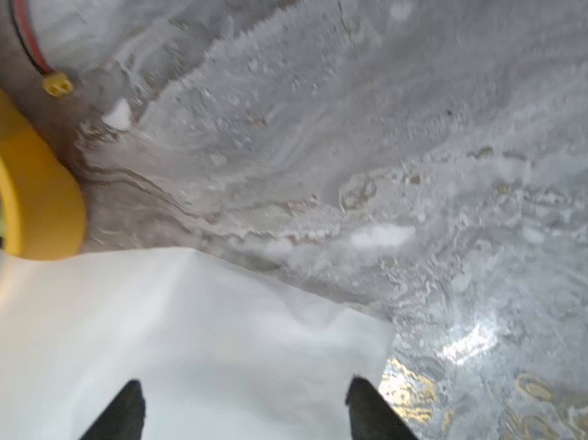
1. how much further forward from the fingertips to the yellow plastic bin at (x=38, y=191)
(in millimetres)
94 millimetres.
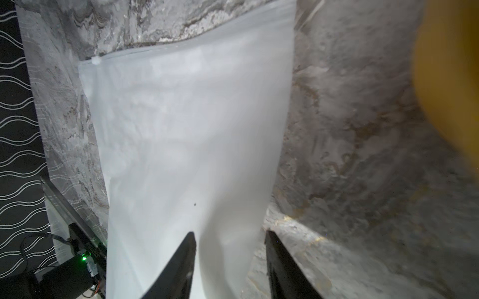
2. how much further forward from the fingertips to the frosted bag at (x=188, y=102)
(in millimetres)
61 millimetres.
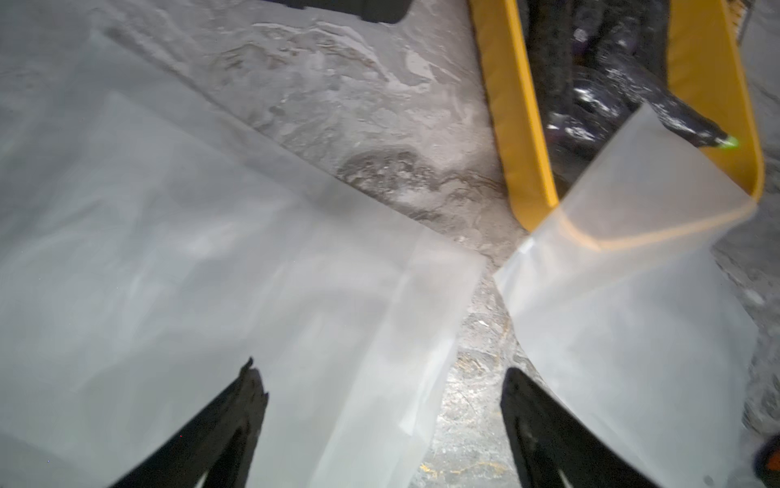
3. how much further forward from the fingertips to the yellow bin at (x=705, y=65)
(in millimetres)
249 millimetres.
